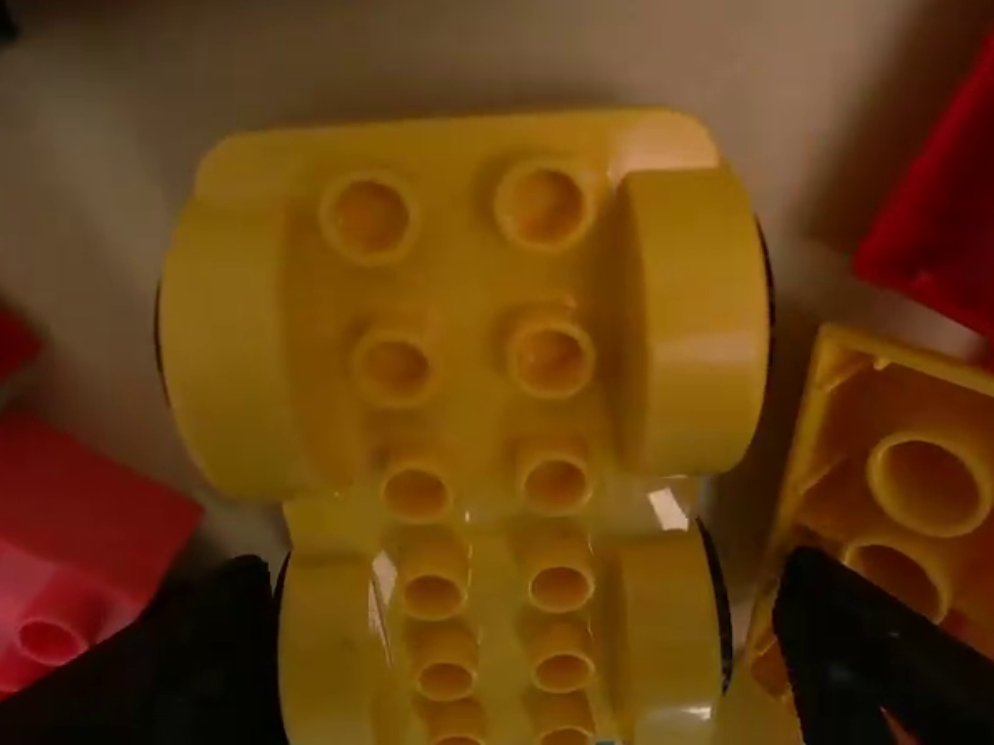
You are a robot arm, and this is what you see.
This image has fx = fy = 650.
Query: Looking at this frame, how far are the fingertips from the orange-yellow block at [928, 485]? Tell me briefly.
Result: The fingertips are 55 mm from the orange-yellow block at [928, 485].
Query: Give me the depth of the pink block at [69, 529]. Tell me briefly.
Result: Estimated at 89 mm.
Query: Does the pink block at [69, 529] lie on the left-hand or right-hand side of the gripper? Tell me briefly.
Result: Left, judging by the image.
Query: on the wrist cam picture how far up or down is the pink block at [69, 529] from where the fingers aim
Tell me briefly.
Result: Shift 11 mm up to line up.
